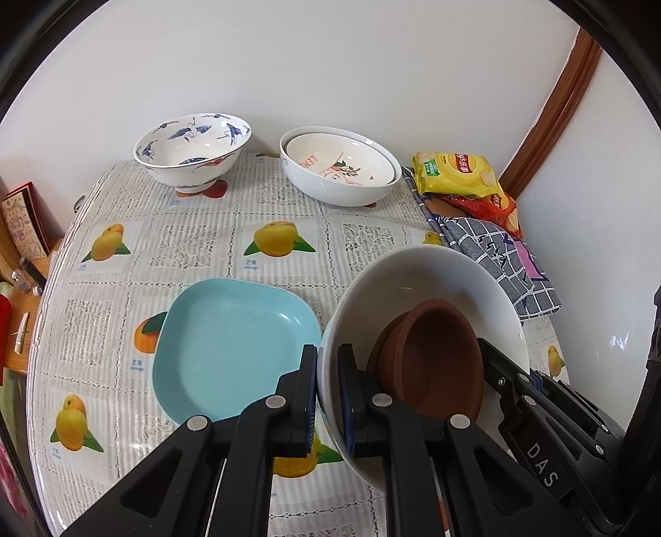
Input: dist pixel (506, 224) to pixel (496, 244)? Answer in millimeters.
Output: 105 millimeters
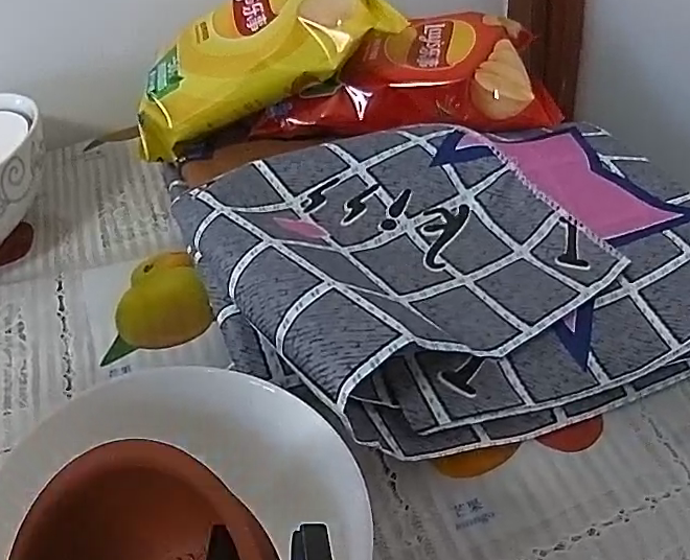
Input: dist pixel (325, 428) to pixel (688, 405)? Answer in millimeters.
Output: 182 millimeters
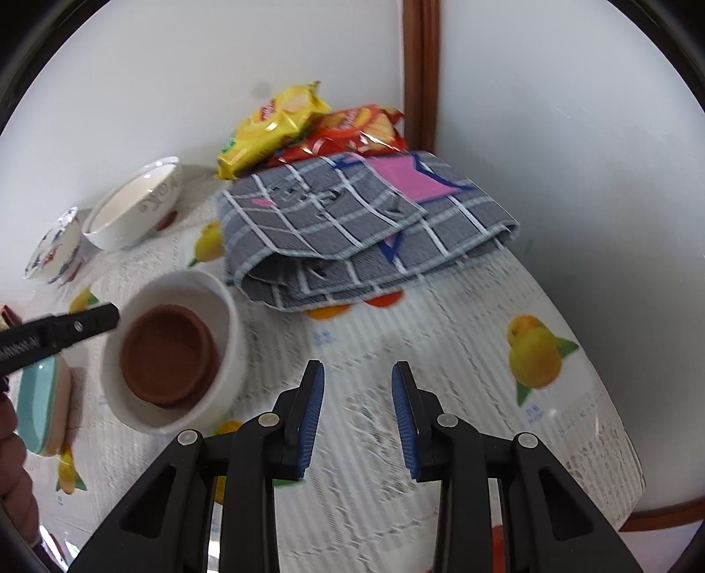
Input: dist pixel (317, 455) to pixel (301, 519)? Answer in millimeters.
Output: 47 millimeters
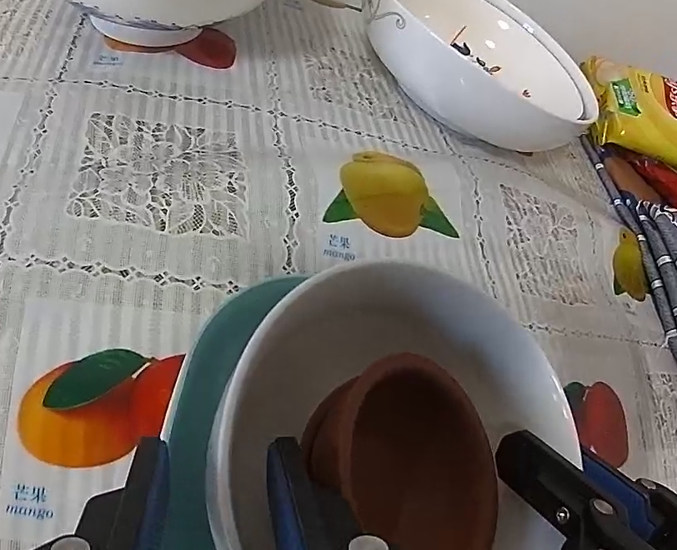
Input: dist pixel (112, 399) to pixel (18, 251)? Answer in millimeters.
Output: 74 millimeters
